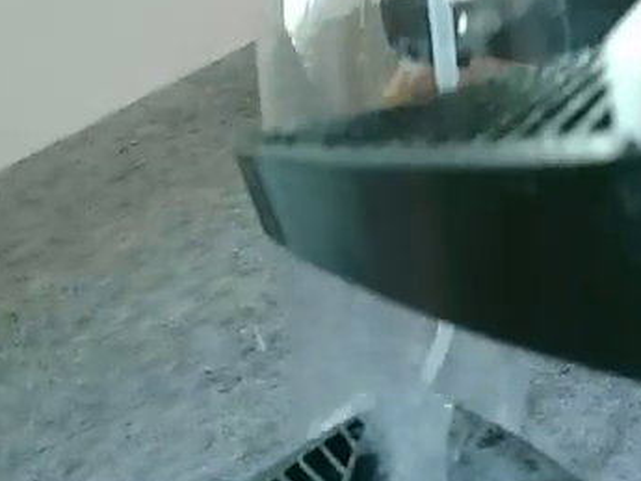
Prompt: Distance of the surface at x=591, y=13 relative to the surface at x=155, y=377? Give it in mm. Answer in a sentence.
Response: The surface at x=155, y=377 and the surface at x=591, y=13 sit about 225 mm from each other.

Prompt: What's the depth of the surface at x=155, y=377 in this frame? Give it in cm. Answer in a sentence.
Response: From the lens, the surface at x=155, y=377 is about 30.3 cm away.

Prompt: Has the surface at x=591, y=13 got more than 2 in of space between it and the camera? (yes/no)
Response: yes

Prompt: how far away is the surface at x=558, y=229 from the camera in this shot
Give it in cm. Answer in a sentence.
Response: The range from the camera to the surface at x=558, y=229 is 6.7 cm.

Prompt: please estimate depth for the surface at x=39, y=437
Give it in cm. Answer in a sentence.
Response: Measured from the camera, the surface at x=39, y=437 is 29.7 cm away.

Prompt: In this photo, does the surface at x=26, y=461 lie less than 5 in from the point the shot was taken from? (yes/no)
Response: no

